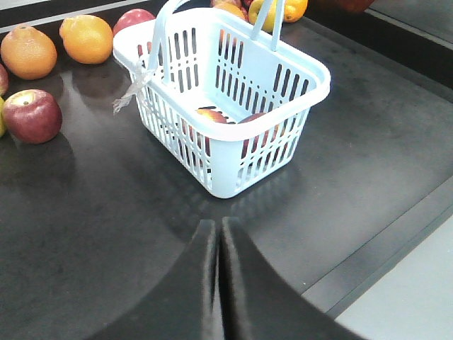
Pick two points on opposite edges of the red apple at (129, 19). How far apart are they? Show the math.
Physical span ≈ 7.2 cm
Edges: (114, 26), (148, 12)
Span in the image = √((148 - 114)² + (26 - 12)²) = 37 px
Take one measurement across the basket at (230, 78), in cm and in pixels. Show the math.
Physical span ≈ 23.7 cm
Edges: (150, 131), (286, 43)
Span in the image = √((286 - 150)² + (131 - 43)²) = 162 px
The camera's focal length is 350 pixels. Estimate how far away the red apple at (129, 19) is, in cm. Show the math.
Depth = focal length · physical span / span in the image = 350 · 7.2 / 37 = 68.1 cm
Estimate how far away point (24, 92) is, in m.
0.53
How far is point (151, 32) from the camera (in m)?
0.51
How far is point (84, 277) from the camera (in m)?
0.40
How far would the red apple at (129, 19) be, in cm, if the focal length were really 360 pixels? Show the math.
Depth = focal length · physical span / span in the image = 360 · 7.2 / 37 = 70.1 cm
